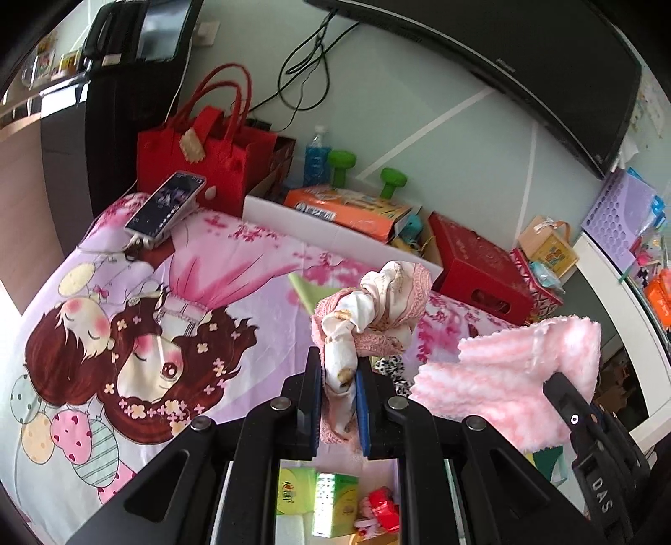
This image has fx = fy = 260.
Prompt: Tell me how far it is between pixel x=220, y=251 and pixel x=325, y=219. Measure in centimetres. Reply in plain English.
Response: Taking depth into account, pixel x=220, y=251 and pixel x=325, y=219 are 21.4 centimeters apart.

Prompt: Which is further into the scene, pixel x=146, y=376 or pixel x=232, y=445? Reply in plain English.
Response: Comparing pixel x=146, y=376 with pixel x=232, y=445, the object at greater depth is pixel x=146, y=376.

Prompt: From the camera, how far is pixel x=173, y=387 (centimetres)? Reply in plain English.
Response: The distance from the camera to pixel x=173, y=387 is 21.5 centimeters.

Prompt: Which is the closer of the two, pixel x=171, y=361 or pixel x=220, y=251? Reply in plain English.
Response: Of pixel x=171, y=361 and pixel x=220, y=251, the shallower in depth is pixel x=171, y=361.

